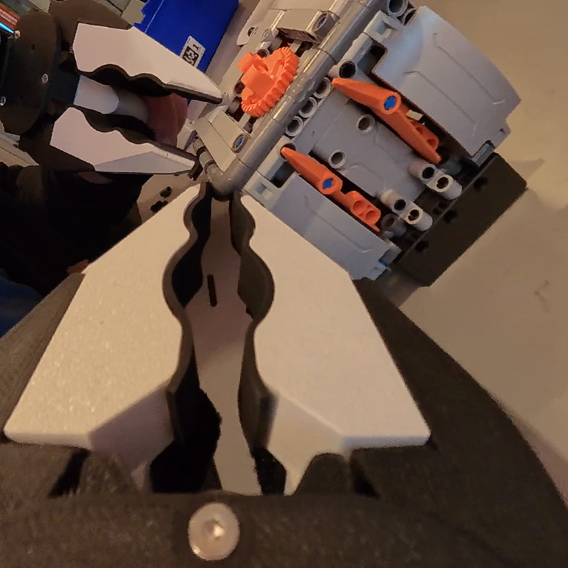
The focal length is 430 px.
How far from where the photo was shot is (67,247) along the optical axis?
1.313 ft

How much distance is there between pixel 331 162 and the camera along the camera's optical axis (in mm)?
157

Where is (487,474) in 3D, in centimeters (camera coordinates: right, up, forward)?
(2.7, -2.5, 6.8)

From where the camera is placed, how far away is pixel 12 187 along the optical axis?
38.5cm

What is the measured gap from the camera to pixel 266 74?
153mm

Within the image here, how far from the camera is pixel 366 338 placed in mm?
85

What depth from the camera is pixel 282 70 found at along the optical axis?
14.7 centimetres

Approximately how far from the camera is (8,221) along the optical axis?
0.35 m

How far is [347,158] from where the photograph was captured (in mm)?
158

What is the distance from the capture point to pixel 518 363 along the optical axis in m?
0.17

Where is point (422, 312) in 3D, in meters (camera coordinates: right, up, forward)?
(0.057, -0.009, 0.200)
